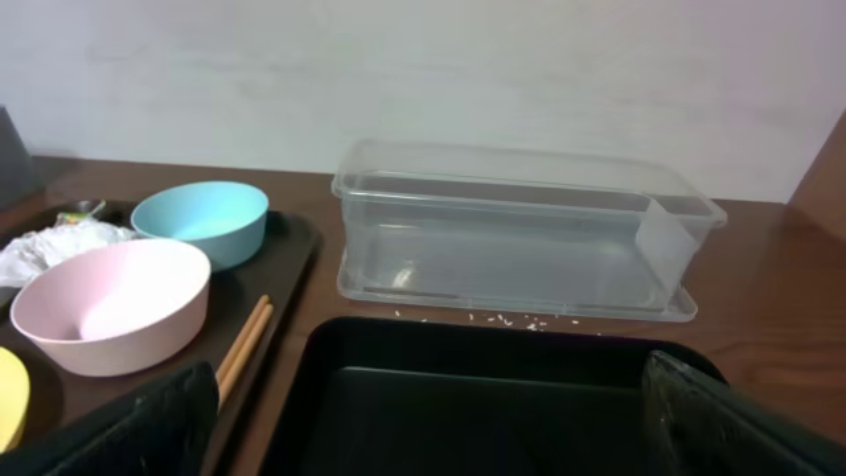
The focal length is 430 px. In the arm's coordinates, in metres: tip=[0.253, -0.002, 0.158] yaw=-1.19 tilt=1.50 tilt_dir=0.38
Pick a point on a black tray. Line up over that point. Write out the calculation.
Black tray: pixel (424, 398)
Going straight down, the gripper lands: below the image
Error right in the image: about 0.010 m
Error up in the image: about 0.137 m
Image right, in the arm's axes = (cos(yaw), sin(yaw)) = (cos(-1.19), sin(-1.19)) = (0.372, -0.928)
Image up, in the arm's axes = (-sin(yaw), cos(yaw)) = (0.928, 0.372)
Move = error right * image right + error up * image up = 0.010 * (0.372, -0.928) + 0.137 * (0.928, 0.372) = (0.131, 0.042) m
Target = tip + move = (0.253, -0.002) + (0.131, 0.042) = (0.384, 0.040) m
Length of the move = sqrt(0.131^2 + 0.042^2) = 0.138 m
Lined up to begin with (within 0.02 m)? 0.138 >= 0.02, so no
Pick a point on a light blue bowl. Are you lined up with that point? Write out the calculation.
Light blue bowl: pixel (206, 213)
Going straight down, the gripper lands: below the image
Error right in the image: about -0.221 m
Error up in the image: about 0.338 m
Image right, in the arm's axes = (cos(yaw), sin(yaw)) = (cos(-1.19), sin(-1.19)) = (0.372, -0.928)
Image up, in the arm's axes = (-sin(yaw), cos(yaw)) = (0.928, 0.372)
Move = error right * image right + error up * image up = -0.221 * (0.372, -0.928) + 0.338 * (0.928, 0.372) = (0.231, 0.331) m
Target = tip + move = (0.253, -0.002) + (0.231, 0.331) = (0.484, 0.329) m
Length of the move = sqrt(0.231^2 + 0.331^2) = 0.404 m
Lined up (within 0.02 m)? 0.404 >= 0.02, so no
